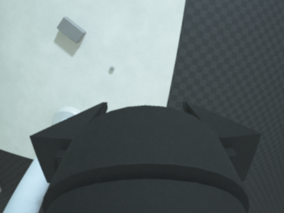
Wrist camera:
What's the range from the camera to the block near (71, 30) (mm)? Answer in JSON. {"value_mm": 369}
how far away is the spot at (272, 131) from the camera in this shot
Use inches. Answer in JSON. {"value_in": 54}
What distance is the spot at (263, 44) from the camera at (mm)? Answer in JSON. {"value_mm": 1073}
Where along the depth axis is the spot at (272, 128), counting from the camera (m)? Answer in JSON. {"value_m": 1.35}
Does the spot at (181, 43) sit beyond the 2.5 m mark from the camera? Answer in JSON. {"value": false}
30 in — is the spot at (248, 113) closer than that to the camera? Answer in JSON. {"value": false}
